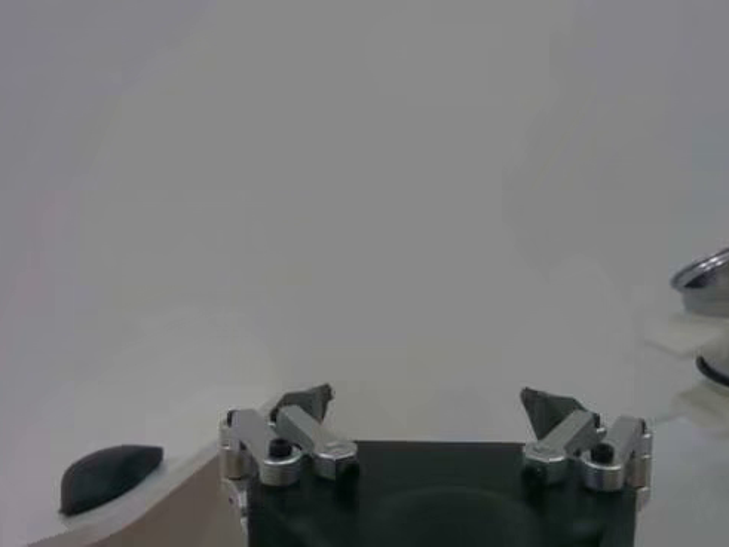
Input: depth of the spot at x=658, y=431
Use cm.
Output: 59.5 centimetres
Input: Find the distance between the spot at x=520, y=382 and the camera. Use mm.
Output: 651 millimetres
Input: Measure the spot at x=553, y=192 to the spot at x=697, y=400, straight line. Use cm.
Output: 32.6 centimetres
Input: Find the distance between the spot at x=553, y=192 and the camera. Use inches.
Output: 24.1 inches
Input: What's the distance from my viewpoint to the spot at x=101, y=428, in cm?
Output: 75.3 centimetres
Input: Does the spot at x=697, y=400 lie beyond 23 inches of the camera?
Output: no
